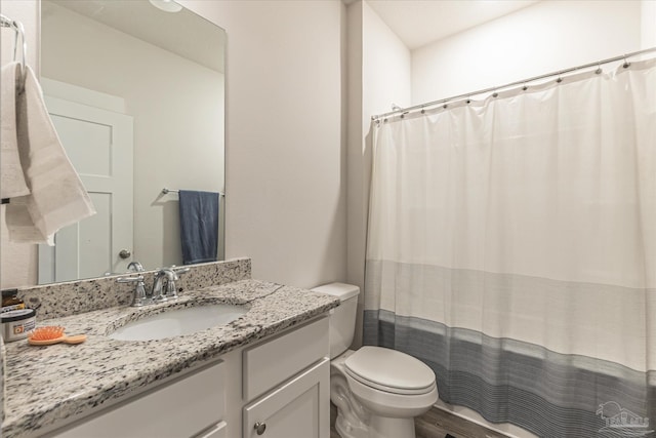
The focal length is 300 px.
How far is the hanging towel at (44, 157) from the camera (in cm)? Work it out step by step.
Edge pixels: (2, 68), (71, 224)
Actual span ≈ 37.7 cm
Span in pixels = sqrt((71 - 2)^2 + (224 - 68)^2) = 171 px
Depth = focal length * actual span / span in pixels = 300 * 37.7 / 171 = 66.1 cm
